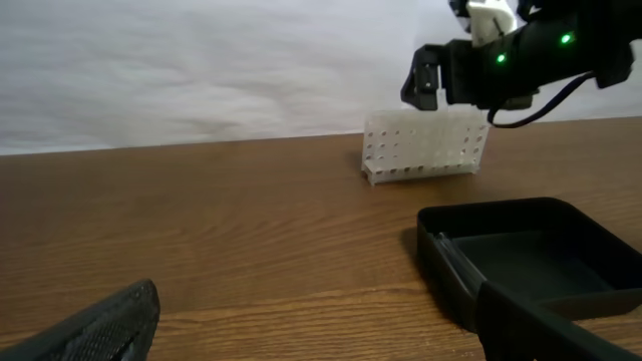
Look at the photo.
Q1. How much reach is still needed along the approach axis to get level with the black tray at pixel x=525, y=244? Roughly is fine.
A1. 24 cm

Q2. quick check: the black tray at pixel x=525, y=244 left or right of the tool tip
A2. Right

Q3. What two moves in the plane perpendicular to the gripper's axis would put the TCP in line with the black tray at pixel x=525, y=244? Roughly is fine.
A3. Right by 23 cm; down by 15 cm

